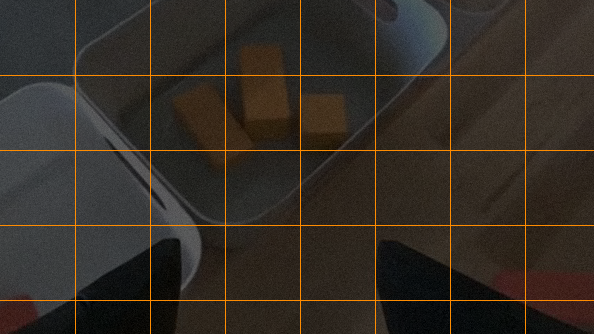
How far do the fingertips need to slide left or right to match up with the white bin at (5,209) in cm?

16.5 to the left

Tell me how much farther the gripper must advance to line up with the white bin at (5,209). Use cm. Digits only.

17.0

